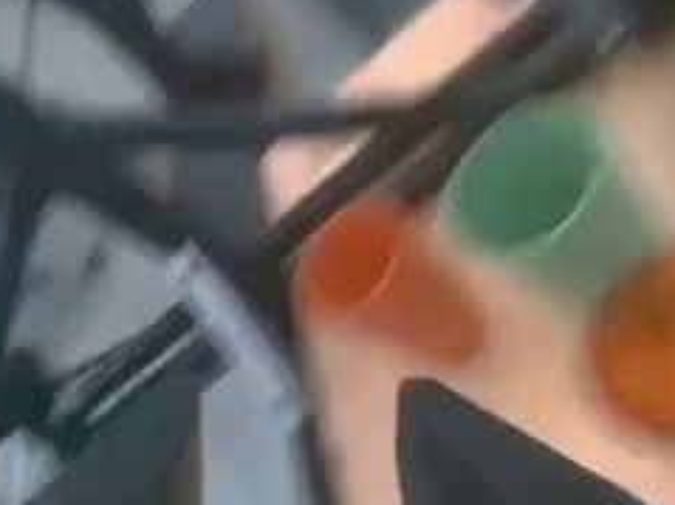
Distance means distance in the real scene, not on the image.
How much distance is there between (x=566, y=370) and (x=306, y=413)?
20.1 cm

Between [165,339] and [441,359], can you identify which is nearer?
[441,359]

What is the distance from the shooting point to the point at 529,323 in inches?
22.52

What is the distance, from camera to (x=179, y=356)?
79.1 cm

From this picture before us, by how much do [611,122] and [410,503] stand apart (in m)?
0.540

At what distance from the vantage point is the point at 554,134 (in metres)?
0.474

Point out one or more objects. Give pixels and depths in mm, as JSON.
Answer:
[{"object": "orange-red", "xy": [354, 269], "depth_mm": 563}]

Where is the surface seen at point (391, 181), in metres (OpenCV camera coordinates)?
(0.037, -0.052, 0.693)

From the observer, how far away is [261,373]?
2.156 ft

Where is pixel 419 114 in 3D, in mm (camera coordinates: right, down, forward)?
(53, -93, 634)

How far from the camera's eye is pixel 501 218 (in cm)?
49.1

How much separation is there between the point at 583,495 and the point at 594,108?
0.573 m

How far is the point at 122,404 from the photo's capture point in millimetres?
791

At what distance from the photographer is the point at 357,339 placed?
2.180ft

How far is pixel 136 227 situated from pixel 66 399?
22.6cm

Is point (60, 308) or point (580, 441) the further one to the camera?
point (60, 308)

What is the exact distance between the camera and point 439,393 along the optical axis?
10.0cm

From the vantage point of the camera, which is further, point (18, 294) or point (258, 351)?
point (18, 294)
